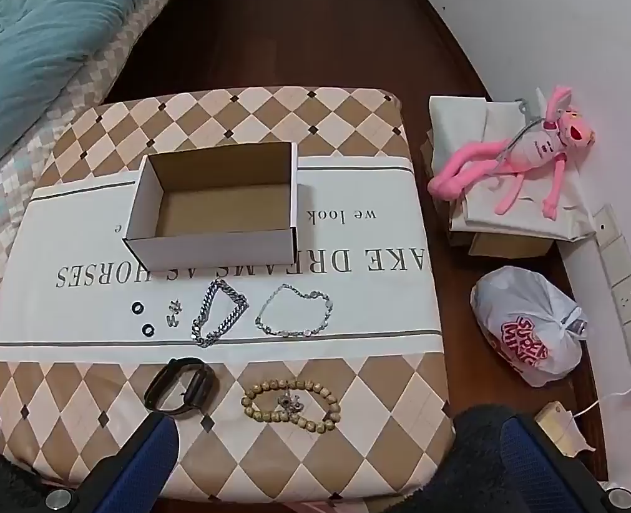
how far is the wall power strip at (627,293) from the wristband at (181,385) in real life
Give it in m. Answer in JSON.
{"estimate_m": 0.839}
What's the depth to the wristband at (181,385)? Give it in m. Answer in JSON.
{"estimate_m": 0.358}
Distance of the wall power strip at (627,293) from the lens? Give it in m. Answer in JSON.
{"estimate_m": 0.615}
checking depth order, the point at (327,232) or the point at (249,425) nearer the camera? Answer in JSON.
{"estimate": "point at (249,425)"}
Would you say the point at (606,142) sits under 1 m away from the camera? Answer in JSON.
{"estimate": true}
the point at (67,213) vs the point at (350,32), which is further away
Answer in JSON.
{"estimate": "point at (350,32)"}
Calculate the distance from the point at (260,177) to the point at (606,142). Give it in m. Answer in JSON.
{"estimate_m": 0.748}
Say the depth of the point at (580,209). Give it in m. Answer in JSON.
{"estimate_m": 0.748}
